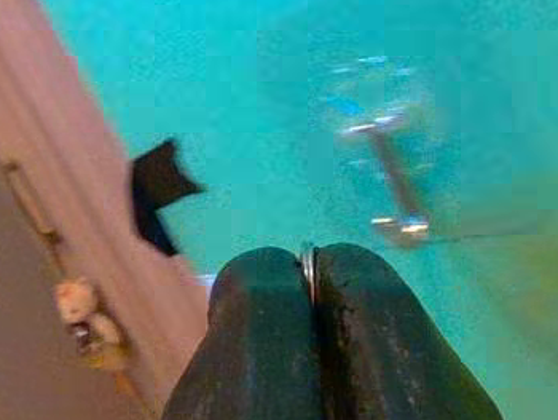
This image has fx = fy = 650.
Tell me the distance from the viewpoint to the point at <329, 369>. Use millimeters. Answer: 72 mm.
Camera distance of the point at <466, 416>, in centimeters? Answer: 6.3 cm.
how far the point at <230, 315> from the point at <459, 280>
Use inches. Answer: 2.6 in.
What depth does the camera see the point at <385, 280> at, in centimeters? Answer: 7.9 cm.
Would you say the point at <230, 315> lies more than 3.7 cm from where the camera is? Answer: Yes.
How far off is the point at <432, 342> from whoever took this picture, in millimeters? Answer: 70 mm.
